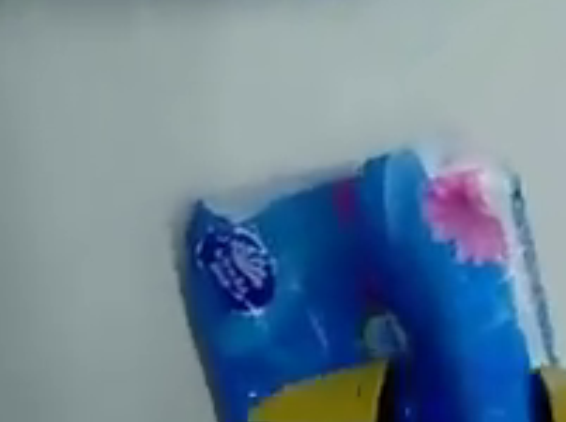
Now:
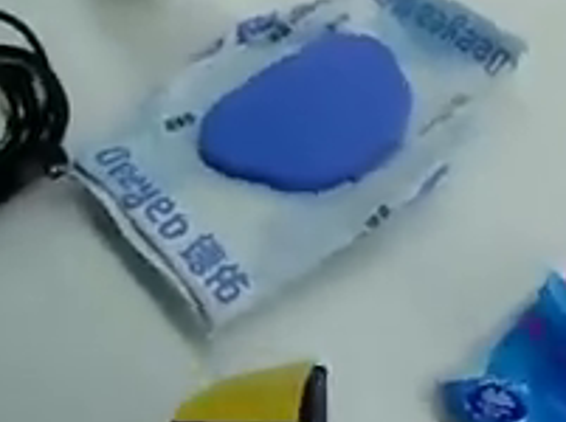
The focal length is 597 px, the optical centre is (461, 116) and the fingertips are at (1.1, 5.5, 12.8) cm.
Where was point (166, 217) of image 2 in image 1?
out of view
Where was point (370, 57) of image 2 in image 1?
out of view
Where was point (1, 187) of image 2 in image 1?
out of view
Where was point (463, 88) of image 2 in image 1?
out of view
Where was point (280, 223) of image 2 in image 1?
out of view
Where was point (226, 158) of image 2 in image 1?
out of view
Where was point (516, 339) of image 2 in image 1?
[313, 205]
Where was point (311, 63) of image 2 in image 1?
out of view
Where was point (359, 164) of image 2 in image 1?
out of view
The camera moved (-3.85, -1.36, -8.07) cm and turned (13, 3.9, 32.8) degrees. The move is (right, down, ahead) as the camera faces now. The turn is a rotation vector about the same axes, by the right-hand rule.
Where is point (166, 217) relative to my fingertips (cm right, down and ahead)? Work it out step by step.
Match in image 1: out of view, so can't triangulate
Depth ≈ 20.5 cm
Right of the camera ≈ -11.2 cm
Down from the camera ≈ 3.9 cm
From the fingertips = (right, down, depth) - fingertips = (-11.2, 3.9, 20.5) - (1.1, 5.5, 12.8) = (-12.3, -1.6, 7.7) cm
Between the fingers? no
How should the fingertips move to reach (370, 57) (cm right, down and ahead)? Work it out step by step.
Match in image 1: out of view, so can't triangulate
Depth ≈ 29.9 cm
Right of the camera = (x - centre x) * depth / focal length = (370 - 461) * 29.9 / 597 = -4.6 cm
Down from the camera = (y - centre y) * depth / focal length = (57 - 116) * 29.9 / 597 = -3.0 cm
From the fingertips = (right, down, depth) - fingertips = (-4.6, -3.0, 29.9) - (1.1, 5.5, 12.8) = (-5.7, -8.5, 17.1) cm
Between the fingers? no
